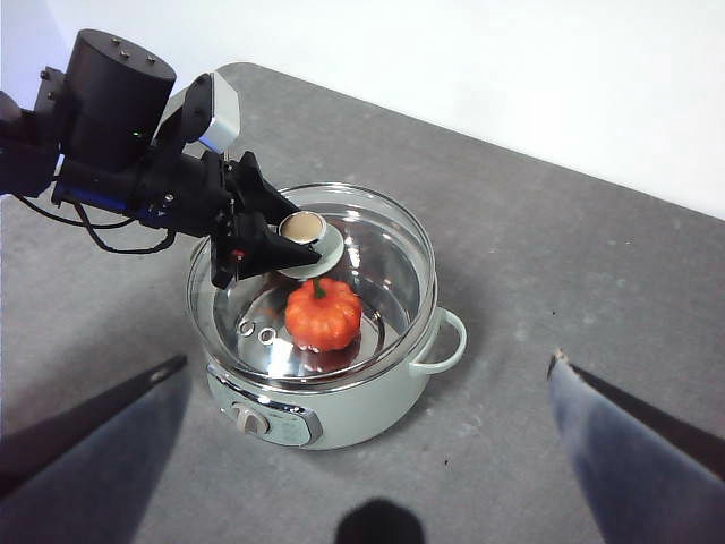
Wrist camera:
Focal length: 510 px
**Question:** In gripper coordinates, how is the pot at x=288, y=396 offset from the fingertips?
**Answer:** 7.0 cm to the left, 18.3 cm down and 24.9 cm forward

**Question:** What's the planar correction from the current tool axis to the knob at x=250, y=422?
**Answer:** 10.8 cm to the left and 22.3 cm down

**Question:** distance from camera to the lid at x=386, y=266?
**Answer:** 56.8 cm

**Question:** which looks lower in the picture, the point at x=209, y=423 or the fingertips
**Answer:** the point at x=209, y=423

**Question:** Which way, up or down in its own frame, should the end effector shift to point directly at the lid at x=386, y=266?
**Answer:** down

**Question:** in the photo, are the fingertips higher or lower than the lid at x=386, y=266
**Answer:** lower

